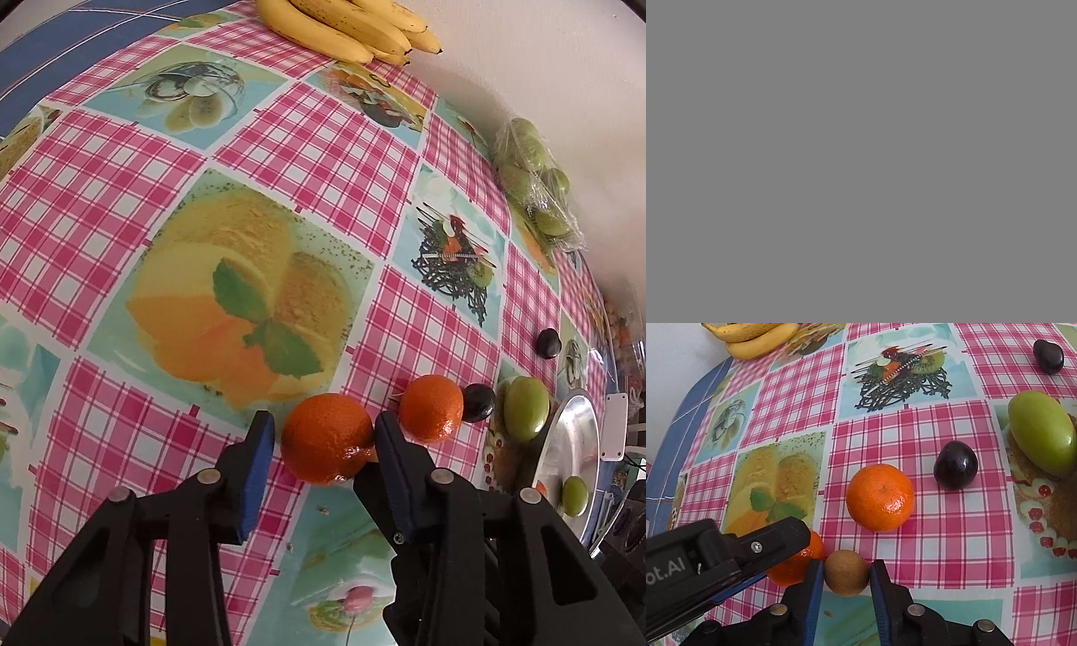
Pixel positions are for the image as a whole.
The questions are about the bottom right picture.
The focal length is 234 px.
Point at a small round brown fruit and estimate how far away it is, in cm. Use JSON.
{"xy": [847, 572], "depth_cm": 11.7}
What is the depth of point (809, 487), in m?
0.175
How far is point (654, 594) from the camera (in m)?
0.039
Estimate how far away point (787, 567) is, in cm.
12.4
